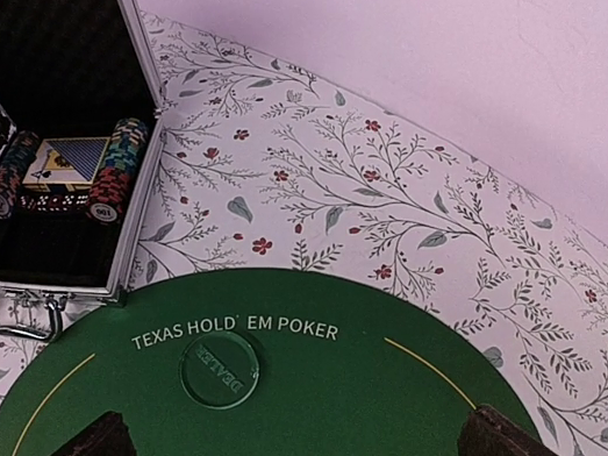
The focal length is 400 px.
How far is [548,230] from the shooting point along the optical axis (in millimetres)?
360

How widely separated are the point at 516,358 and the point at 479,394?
4.9 cm

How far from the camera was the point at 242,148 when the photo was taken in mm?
407

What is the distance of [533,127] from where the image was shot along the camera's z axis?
0.34m

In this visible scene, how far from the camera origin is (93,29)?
0.964 feet

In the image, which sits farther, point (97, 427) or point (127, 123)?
point (127, 123)

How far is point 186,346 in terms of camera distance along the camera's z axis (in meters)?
0.29

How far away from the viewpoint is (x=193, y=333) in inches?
11.67

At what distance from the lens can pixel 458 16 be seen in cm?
31.1

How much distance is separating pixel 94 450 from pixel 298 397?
21.5cm

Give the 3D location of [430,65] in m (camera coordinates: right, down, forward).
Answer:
(0.130, -0.166, 0.369)

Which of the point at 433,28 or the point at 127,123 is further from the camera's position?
the point at 127,123

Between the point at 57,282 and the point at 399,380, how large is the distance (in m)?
0.28

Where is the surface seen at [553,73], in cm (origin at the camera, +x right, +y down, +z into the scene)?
(22.2, -13.6, 28.6)

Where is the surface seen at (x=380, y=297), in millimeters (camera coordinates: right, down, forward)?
(63, 56, 318)

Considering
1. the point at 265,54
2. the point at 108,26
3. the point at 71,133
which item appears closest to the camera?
the point at 108,26

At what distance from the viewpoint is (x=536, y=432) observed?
25.3 cm

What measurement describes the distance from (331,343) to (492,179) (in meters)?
0.25

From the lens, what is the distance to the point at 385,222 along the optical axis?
35.9 cm

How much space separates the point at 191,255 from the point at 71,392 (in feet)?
0.52

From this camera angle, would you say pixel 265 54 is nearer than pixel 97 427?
No

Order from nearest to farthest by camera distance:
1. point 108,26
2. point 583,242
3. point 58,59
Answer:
point 108,26, point 58,59, point 583,242

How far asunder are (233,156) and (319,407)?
0.844ft
